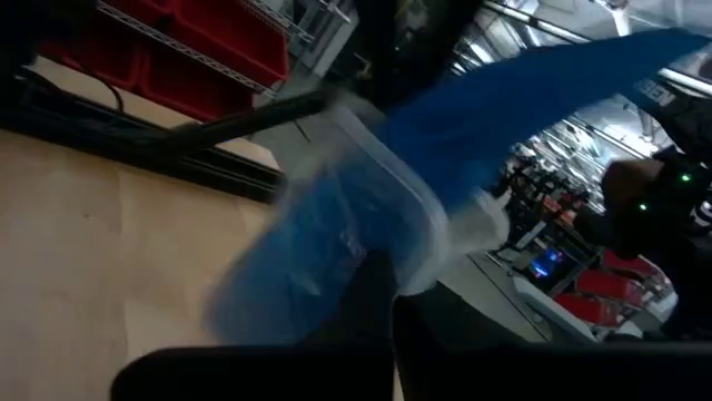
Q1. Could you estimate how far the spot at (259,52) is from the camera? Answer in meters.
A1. 1.774 m

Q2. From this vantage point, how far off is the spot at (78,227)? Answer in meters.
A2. 0.273 m

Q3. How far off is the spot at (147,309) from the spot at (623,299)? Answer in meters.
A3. 4.385 m

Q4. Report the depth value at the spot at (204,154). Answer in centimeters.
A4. 43.3 cm

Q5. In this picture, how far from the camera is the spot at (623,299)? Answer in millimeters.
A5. 3533 mm

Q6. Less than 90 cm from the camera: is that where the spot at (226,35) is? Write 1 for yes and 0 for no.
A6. 0

